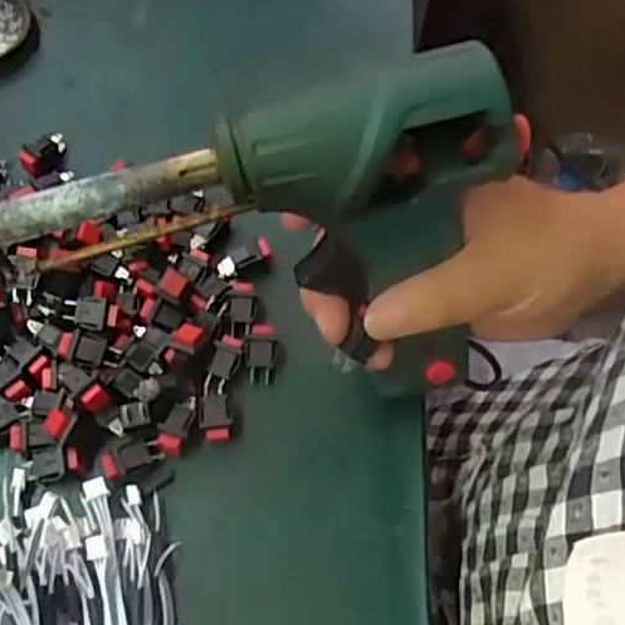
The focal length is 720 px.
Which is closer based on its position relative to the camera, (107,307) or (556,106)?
(107,307)

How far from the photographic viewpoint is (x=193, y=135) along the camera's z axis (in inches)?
16.68

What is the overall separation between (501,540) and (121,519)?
6.13 inches

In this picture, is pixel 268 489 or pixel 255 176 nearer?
pixel 255 176

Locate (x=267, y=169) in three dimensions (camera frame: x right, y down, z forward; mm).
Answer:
(-14, -42, 218)

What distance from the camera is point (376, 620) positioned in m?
0.28

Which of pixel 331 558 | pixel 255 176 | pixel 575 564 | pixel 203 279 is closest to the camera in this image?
pixel 575 564

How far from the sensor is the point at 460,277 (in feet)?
0.84

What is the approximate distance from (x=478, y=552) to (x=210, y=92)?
28.1 cm

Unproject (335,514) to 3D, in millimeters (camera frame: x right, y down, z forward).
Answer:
(9, 83, 294)

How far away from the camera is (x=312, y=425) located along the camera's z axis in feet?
1.02

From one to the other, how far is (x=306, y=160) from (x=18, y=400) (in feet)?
0.57

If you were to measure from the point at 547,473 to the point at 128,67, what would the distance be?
299 millimetres

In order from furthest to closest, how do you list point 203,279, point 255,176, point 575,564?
point 203,279
point 255,176
point 575,564

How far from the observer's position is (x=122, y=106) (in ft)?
1.32

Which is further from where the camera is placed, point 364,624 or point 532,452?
point 532,452

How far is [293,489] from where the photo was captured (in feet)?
0.98

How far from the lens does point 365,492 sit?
0.30 metres

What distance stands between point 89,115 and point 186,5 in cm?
8.1

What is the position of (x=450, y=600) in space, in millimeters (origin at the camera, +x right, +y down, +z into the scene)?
(64, 134, 333)

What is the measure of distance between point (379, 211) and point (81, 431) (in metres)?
0.16

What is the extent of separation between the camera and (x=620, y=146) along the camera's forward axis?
1.00 metres

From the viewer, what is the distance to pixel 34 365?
1.011 ft
